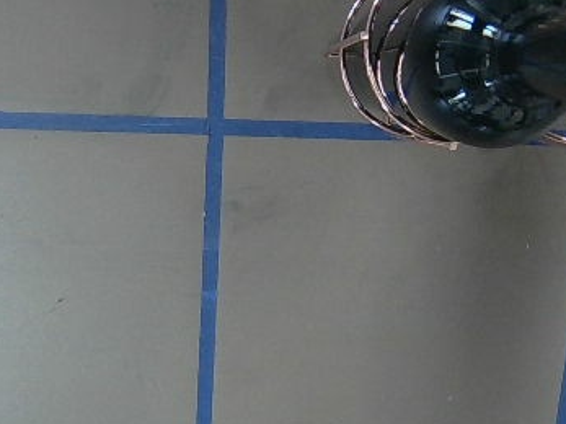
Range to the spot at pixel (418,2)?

33 cm

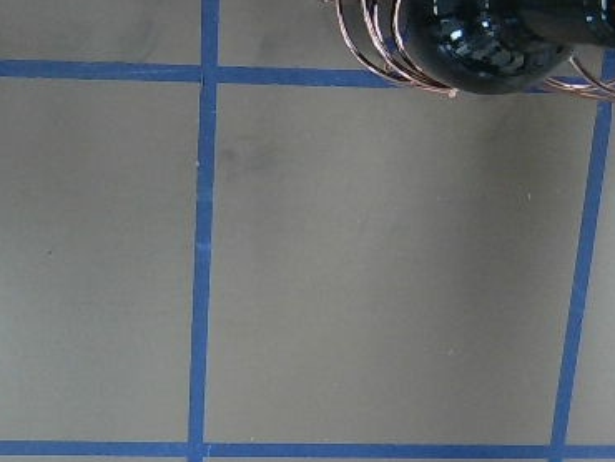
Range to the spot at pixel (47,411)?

48 cm

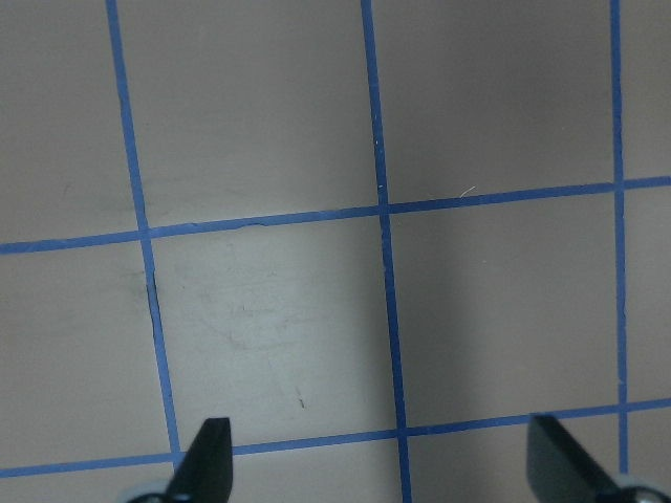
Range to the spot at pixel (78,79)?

46 cm

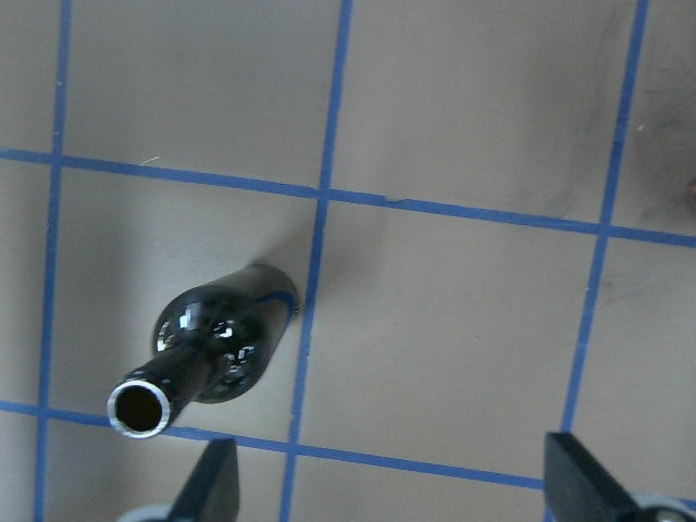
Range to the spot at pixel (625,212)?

43 cm

